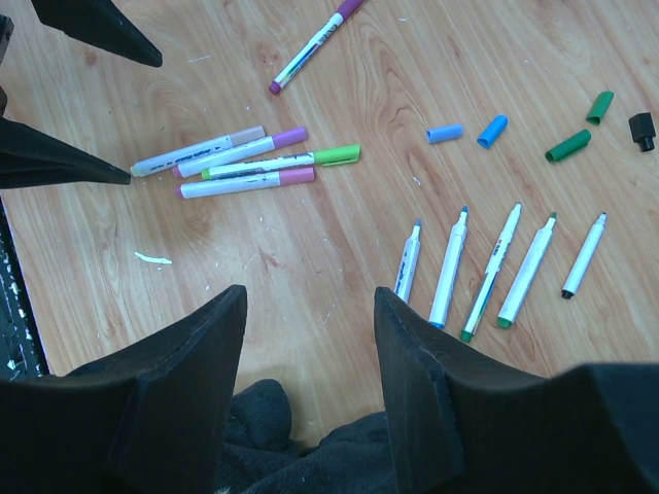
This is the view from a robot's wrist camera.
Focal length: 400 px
1. State whether the white marker at <525, 277> appears left or right of the gripper.
Right
2. is the gripper right of the purple cap at <293, 136>
Yep
3. If we only count the gripper's forward direction, how far is the purple cap at <293, 136> from the fingertips? Use cm.
22.3cm
4. Compute the distance from the fingertips to the pink cap at <299, 175>. Use cm.
21.7cm
5. How much approach distance remains between the fingertips and the white marker at <525, 277>? Use cm.
11.3cm
